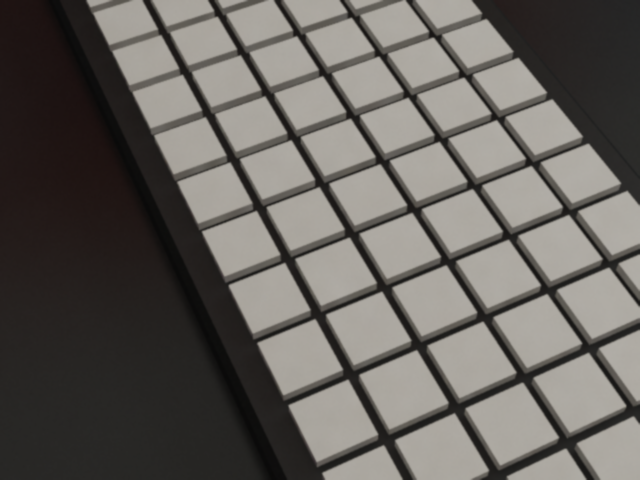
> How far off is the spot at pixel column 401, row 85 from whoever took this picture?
31.0 centimeters.
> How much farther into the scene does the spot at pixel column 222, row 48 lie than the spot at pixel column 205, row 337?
4.2 centimeters.
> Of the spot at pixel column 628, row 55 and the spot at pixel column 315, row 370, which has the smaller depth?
The spot at pixel column 315, row 370.
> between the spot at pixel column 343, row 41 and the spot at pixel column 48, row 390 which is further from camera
The spot at pixel column 343, row 41.
